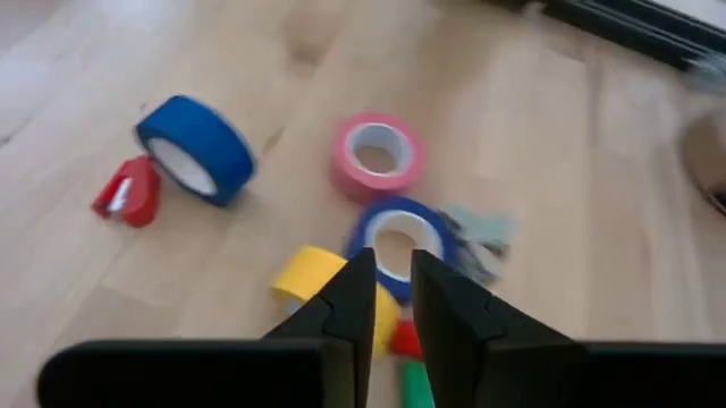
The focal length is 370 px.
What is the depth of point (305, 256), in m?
0.170
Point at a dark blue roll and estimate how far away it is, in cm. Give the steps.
Location: (190, 141)
Endpoints: (156, 110), (240, 187)
Span in the image = √((240 - 156)² + (187 - 110)²) = 114 px
Actual span ≈ 5.6 cm
Distance from the camera = focal length × actual span / span in the image = 370 × 5.6 / 114 = 18.2 cm
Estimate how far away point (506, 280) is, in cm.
24.1
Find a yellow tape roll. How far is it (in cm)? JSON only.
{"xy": [315, 264], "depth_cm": 16.4}
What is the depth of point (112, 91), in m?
0.246
